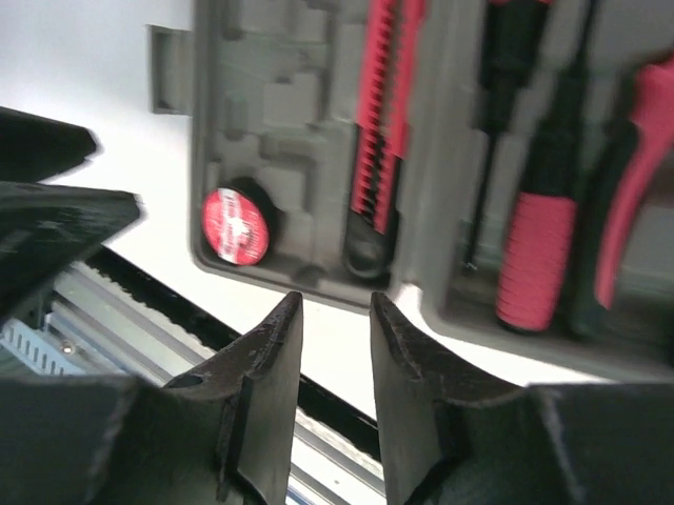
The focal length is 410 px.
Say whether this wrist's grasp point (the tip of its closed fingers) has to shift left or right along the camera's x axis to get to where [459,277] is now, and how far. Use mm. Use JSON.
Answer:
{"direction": "right", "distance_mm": 55}

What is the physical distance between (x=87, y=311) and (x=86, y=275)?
3.0 centimetres

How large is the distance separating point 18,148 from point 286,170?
0.108 meters

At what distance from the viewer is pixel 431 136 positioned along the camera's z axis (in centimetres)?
16.8

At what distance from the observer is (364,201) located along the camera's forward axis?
0.187 m

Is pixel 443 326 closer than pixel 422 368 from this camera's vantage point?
No

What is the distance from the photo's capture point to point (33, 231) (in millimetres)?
130

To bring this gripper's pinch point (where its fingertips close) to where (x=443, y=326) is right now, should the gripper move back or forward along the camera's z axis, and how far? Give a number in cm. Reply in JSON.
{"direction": "forward", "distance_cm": 2.9}

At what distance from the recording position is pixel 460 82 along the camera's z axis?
0.159 m

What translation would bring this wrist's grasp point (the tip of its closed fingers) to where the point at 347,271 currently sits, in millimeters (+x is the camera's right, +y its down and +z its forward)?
(5, -7, 59)

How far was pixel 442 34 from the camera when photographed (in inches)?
6.28

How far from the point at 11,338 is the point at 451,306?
0.386m

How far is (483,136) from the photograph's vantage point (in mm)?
164

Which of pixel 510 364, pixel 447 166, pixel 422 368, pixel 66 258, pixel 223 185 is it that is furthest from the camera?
pixel 223 185

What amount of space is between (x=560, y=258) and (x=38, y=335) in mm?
391

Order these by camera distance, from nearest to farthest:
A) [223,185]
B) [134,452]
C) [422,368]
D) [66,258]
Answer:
[134,452] < [422,368] < [66,258] < [223,185]

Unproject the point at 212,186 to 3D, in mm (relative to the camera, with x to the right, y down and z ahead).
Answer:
(-72, -37, 229)

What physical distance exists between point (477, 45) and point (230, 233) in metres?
0.144

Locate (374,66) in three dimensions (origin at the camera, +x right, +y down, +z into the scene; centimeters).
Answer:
(1.5, -7.9, 17.5)

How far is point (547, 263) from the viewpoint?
0.521ft

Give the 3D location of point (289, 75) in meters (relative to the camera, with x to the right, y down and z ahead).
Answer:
(-0.025, -0.086, 0.198)

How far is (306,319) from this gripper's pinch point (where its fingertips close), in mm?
91

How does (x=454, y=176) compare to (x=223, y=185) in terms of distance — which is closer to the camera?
(x=454, y=176)

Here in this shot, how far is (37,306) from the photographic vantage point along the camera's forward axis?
326 millimetres

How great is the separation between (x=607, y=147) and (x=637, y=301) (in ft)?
0.205

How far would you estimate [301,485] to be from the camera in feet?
0.863

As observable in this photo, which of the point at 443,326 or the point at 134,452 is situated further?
the point at 443,326
